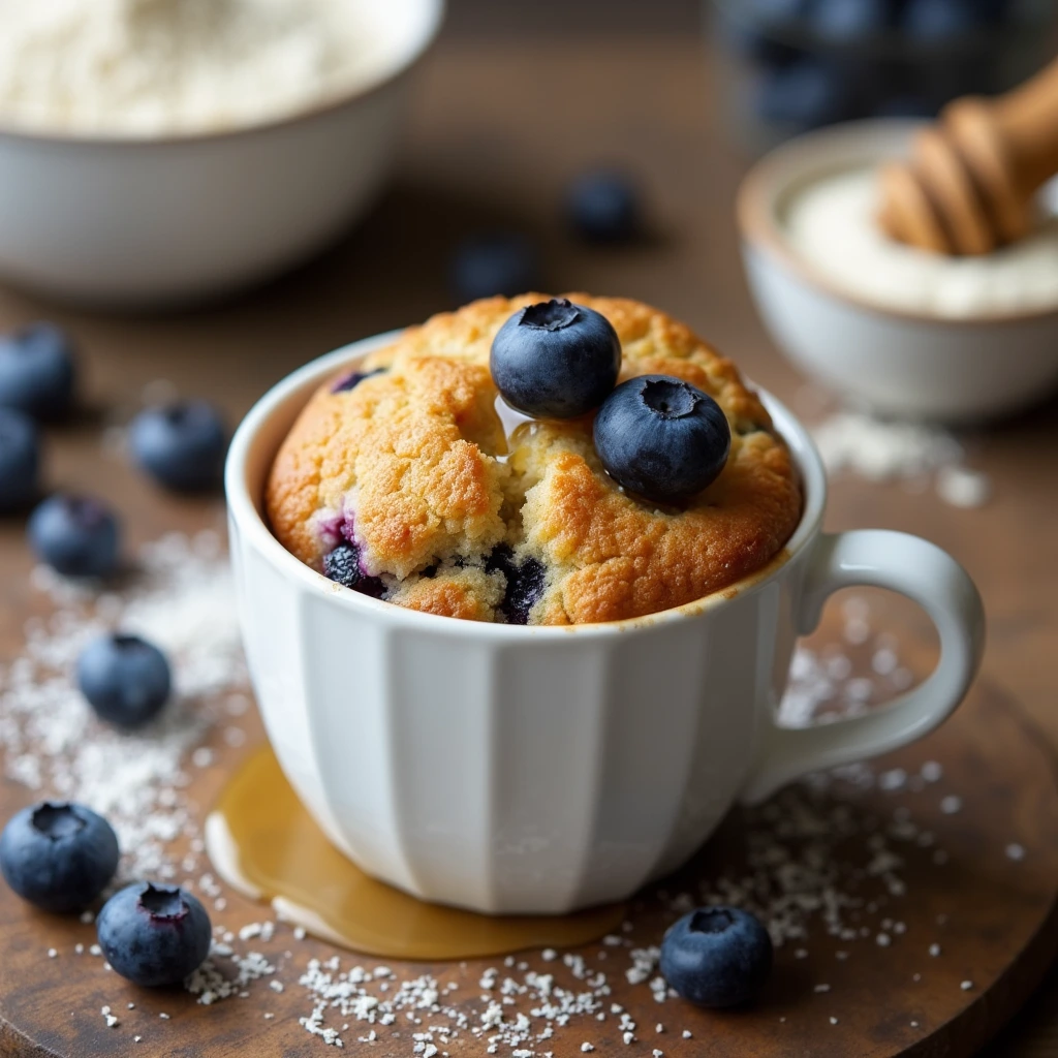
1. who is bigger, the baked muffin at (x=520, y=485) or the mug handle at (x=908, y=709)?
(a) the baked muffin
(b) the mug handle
a
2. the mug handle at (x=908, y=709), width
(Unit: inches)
1in
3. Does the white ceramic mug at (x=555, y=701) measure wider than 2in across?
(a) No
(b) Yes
b
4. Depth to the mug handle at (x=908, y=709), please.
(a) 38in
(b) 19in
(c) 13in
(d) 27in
c
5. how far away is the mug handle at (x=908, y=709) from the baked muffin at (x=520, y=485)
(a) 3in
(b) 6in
a
